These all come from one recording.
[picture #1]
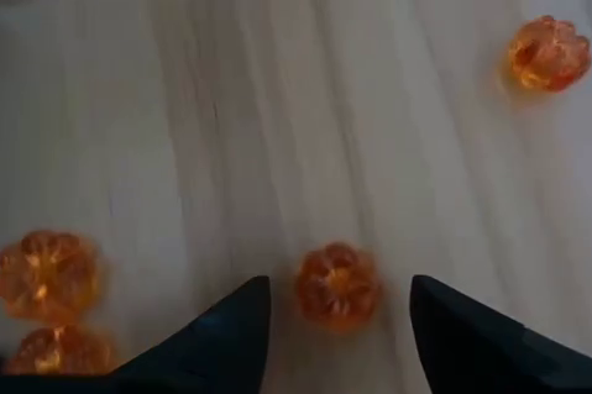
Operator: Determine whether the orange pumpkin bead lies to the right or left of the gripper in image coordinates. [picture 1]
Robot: left
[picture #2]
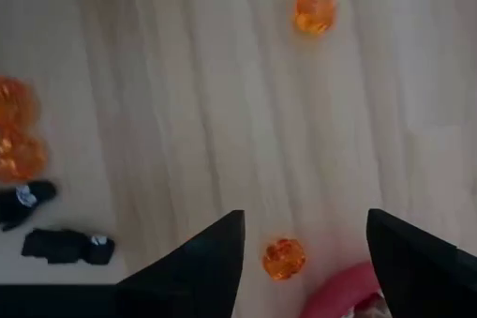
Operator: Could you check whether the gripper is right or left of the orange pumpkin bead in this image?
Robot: right
